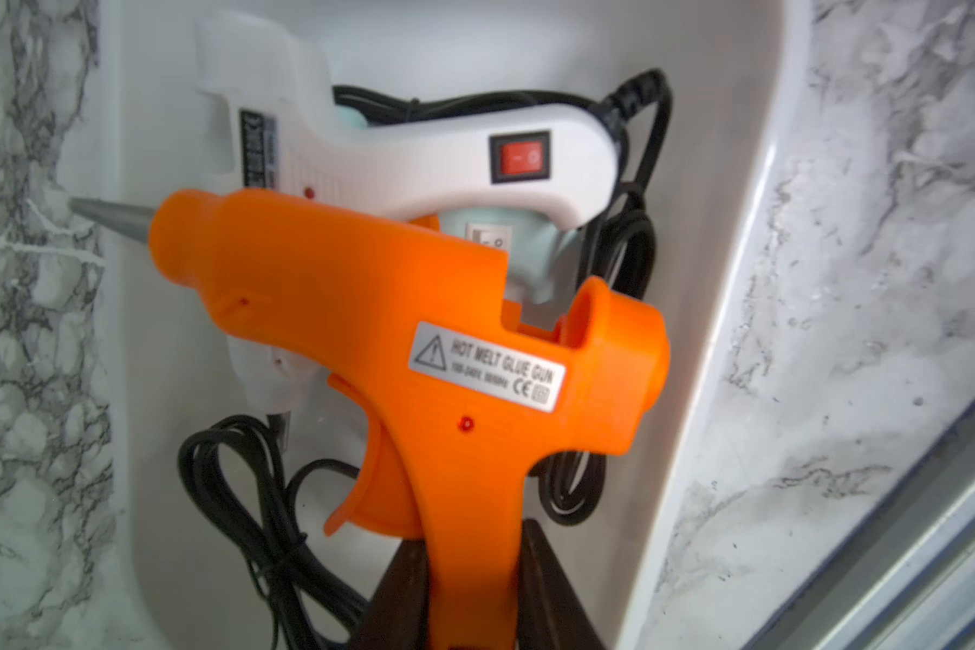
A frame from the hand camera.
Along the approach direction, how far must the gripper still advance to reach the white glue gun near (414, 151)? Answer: 3.5 cm along the approach axis.
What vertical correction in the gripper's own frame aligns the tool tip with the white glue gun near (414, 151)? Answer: It's 8.5 cm up.
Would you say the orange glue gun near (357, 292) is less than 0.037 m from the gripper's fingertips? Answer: nope
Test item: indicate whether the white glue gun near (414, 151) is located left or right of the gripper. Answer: My answer: left.
